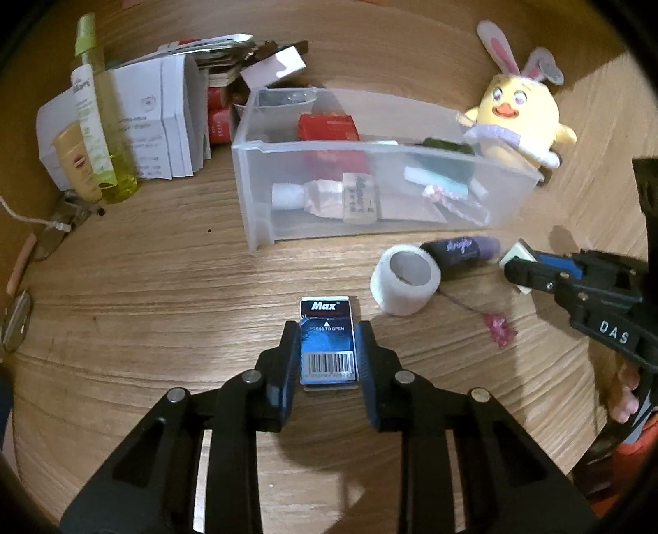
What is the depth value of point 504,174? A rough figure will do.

16 centimetres.

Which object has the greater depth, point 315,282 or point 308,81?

Point 308,81.

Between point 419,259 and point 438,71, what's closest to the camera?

Point 419,259.

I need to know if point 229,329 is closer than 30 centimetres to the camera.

Yes.

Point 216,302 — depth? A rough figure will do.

14 centimetres.

